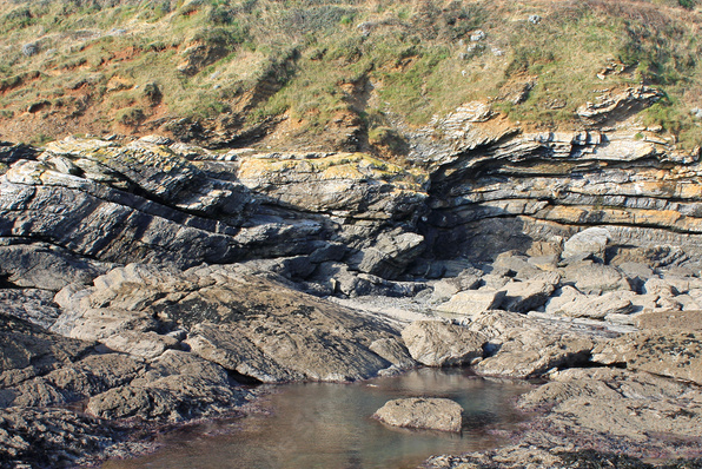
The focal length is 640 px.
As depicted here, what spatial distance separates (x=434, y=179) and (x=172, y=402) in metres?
19.2

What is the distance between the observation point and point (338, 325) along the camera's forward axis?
1385 cm

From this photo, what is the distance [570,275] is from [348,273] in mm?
7095

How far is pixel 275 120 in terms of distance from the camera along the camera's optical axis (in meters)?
27.1

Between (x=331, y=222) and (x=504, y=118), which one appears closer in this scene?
(x=331, y=222)

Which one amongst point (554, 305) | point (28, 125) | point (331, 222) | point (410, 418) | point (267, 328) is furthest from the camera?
point (28, 125)

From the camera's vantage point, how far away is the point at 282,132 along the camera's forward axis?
2677cm

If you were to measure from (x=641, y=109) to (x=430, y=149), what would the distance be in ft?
29.3

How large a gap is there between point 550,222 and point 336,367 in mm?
16838

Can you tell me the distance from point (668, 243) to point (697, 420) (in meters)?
18.1

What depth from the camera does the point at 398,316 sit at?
16746 millimetres

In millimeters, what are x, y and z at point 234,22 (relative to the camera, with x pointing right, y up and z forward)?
(-5547, 10024, 31653)

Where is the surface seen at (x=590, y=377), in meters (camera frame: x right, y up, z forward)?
(4.28, -2.56, 11.36)

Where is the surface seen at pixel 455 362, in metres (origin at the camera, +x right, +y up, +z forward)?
(2.23, -2.75, 13.62)

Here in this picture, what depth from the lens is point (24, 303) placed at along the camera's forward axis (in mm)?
14542

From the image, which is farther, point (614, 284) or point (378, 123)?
point (378, 123)

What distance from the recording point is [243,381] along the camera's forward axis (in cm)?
1147

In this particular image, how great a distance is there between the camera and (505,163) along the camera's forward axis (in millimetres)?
26786

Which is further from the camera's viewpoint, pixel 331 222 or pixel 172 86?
pixel 172 86

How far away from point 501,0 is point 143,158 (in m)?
22.0

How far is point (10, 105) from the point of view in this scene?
90.3 feet

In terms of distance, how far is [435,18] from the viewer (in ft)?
105

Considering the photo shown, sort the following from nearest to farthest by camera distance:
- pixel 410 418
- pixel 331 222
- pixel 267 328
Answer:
pixel 410 418 → pixel 267 328 → pixel 331 222
